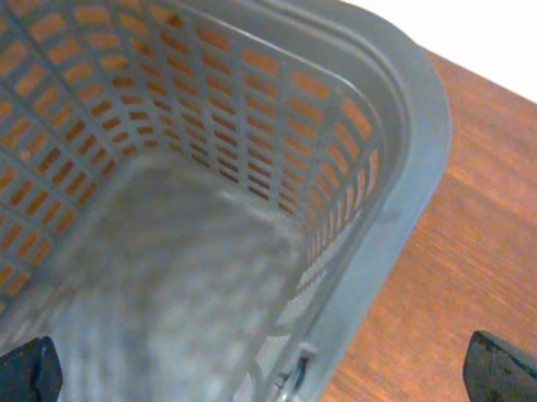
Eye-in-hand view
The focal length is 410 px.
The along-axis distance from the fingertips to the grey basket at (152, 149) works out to 15 in.
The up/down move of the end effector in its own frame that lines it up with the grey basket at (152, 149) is 3 in down.
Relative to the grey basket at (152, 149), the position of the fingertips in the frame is lower.
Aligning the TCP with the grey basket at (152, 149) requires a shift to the left.
